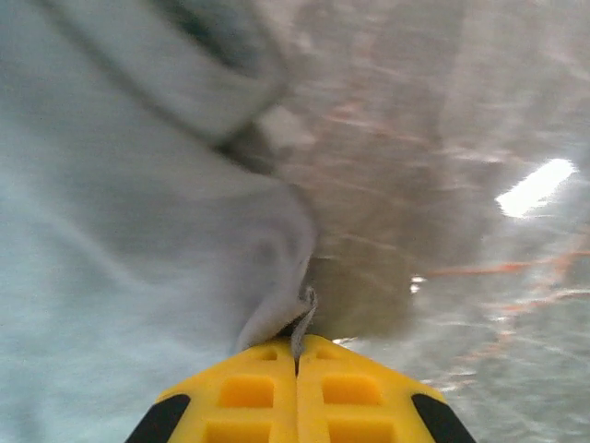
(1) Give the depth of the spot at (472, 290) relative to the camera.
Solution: 8.4 centimetres, roughly.
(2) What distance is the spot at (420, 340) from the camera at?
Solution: It's roughly 9.2 centimetres from the lens.
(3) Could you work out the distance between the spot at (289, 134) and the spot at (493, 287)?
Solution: About 5.8 centimetres.
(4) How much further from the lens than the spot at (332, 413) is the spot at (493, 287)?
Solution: The spot at (493, 287) sits 2.3 centimetres further back.
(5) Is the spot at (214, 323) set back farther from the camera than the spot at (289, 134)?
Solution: yes
